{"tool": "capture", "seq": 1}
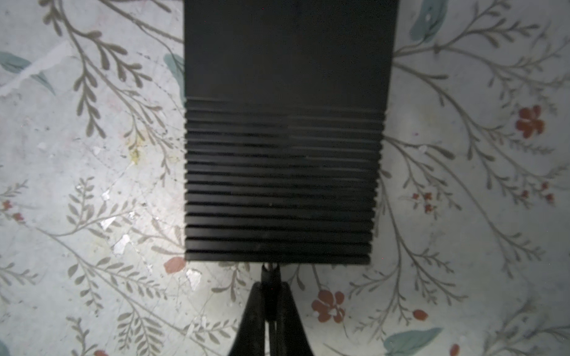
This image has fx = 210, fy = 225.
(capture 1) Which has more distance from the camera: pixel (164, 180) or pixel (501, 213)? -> Pixel (501, 213) is more distant.
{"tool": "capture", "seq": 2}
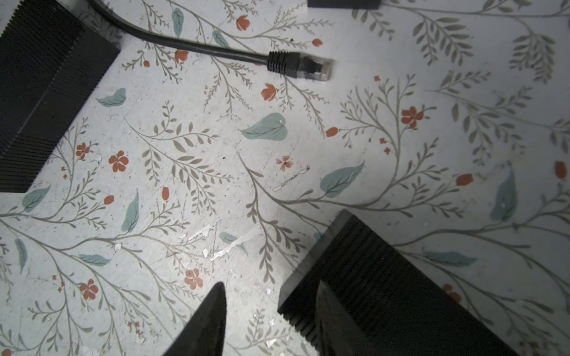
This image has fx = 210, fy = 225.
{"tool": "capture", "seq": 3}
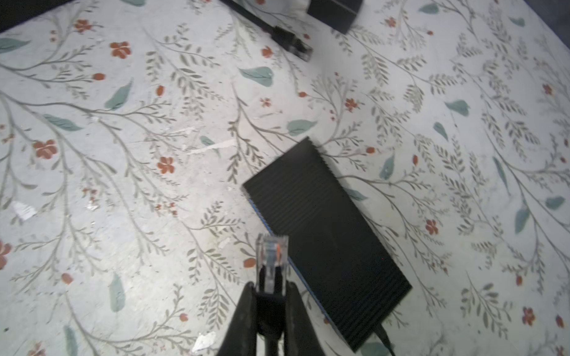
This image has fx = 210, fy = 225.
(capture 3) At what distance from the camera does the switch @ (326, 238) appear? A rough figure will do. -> It's about 6 in away.
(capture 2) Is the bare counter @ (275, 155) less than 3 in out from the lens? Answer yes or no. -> No.
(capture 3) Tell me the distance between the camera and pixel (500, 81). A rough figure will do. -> Looks like 10 in.
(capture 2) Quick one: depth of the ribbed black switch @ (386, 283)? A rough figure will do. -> It's about 4 in away.
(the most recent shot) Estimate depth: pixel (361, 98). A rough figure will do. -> Pixel (361, 98) sits about 9 in away.
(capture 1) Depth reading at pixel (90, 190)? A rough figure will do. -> About 3 in.
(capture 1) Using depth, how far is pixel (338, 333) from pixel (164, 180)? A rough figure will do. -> My estimate is 5 in.
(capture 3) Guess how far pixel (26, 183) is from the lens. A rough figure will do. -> Maybe 6 in.
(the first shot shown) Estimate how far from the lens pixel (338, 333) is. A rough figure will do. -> Roughly 4 in from the viewpoint.
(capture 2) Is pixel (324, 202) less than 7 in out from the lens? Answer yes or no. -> Yes.
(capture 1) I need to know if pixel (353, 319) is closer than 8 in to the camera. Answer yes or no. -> Yes.
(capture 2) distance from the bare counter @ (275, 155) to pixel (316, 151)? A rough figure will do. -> roughly 1 in
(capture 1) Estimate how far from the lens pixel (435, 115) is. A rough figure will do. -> Pixel (435, 115) sits about 4 in away.
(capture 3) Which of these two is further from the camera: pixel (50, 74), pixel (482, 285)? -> Pixel (482, 285) is further.
